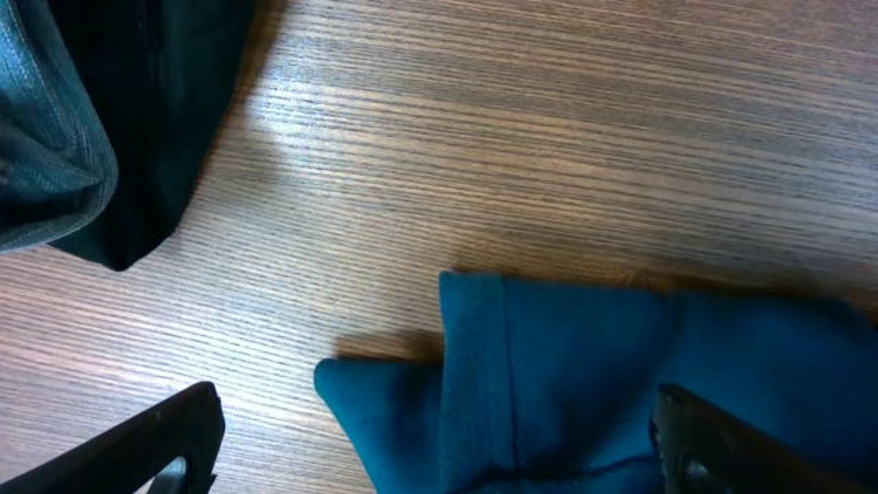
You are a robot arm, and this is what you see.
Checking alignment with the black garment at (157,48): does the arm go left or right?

Left, that's it.

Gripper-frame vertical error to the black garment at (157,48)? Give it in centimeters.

The up/down move of the end effector in its own frame that lines it up with the black garment at (157,48) is 6.8 cm up.

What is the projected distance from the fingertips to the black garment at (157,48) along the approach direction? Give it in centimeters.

I'd say 6.5 cm.

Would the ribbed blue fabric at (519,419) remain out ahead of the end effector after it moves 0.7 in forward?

Yes

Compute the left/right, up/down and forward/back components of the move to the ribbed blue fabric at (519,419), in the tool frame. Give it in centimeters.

Measured from the fingertips in the end effector's frame, the ribbed blue fabric at (519,419) lies 2.6 cm right, 3.7 cm down and 3.1 cm forward.

